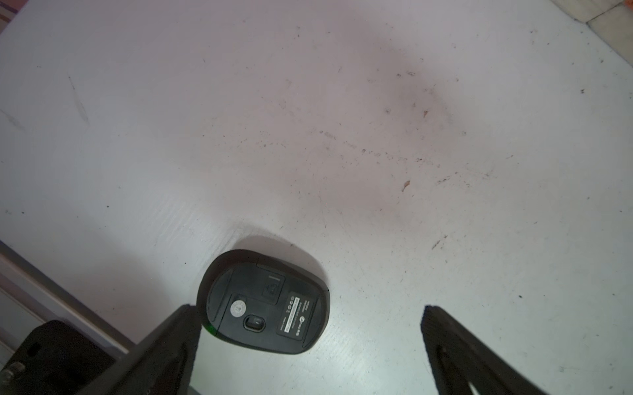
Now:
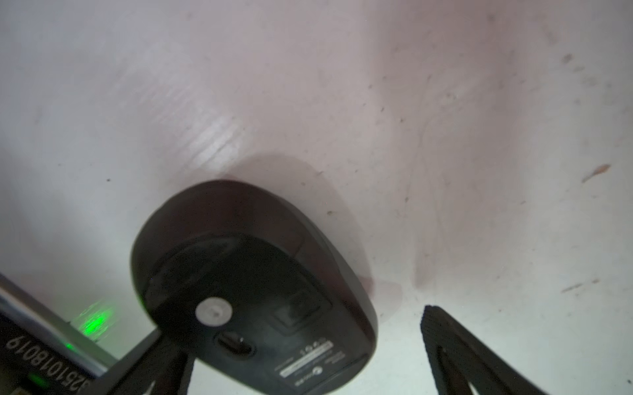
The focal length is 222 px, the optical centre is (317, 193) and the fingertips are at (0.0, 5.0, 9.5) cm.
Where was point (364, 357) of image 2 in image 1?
[318, 298]
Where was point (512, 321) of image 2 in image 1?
[417, 276]
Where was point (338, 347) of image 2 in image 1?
[303, 298]
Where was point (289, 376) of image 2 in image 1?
[290, 330]
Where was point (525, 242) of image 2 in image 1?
[394, 228]
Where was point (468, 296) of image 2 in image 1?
[382, 268]
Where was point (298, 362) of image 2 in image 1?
[289, 318]
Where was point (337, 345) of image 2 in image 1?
[302, 298]
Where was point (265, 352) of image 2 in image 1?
[270, 320]
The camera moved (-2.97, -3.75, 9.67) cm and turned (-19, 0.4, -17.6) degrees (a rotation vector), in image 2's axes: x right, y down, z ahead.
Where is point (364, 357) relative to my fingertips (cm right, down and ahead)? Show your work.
Same point in image 1: (318, 298)
Lens distortion: small
Corrected for the turn = (318, 298) rotated by (19, -0.4, 17.6) degrees = (298, 214)
Shift in y = 214 - 357 = -143 px
Pixels from centre = 214 - 193 = 21 px
Depth = (focal length × move down - pixels from centre × move ahead) / shift = (222 × (-3.75) - 21 × 9.67) / (-143) = (-832.5 - 203.07) / (-143) = -1035.57 / (-143) = 7.2 cm
Right of the camera ≈ 1.5 cm
Down from the camera ≈ 5.1 cm
Offset = (right, down, depth) - fingertips = (1.5, 5.1, 7.2) - (0.0, 5.0, 9.5) = (1.5, 0.1, -2.3) cm
Would the fingertips close on that exact spot? maybe
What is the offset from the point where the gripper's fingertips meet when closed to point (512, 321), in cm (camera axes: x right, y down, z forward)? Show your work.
Same point in image 1: (417, 276)
Lens distortion: small
Corrected for the turn = (417, 276) rotated by (19, -0.4, 17.6) degrees = (391, 223)
Shift in x = 391 - 512 = -121 px
Pixels from centre = 391 - 317 = 74 px
Depth = (focal length × move right - pixels from centre × move ahead) / shift = (222 × (-2.97) - 74 × 9.67) / (-121) = (-659.34 - 715.58) / (-121) = -1374.92 / (-121) = 11.4 cm
Right of the camera ≈ 10.1 cm
Down from the camera ≈ 6.2 cm
Offset = (right, down, depth) - fingertips = (10.1, 6.2, 11.4) - (0.0, 5.0, 9.5) = (10.1, 1.2, 1.9) cm
Would the fingertips close on that exact spot? no
